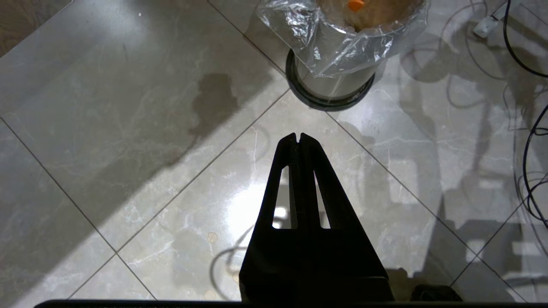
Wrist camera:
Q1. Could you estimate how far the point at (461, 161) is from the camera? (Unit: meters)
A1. That's 0.693 m.

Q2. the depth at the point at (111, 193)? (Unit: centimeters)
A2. Its depth is about 67.7 cm.

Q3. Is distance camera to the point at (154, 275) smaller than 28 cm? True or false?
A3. false

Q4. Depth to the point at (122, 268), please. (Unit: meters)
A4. I'd say 0.651 m.

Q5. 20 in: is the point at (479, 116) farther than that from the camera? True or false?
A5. true

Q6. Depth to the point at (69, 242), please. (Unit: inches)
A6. The point at (69, 242) sits about 25.9 in away.

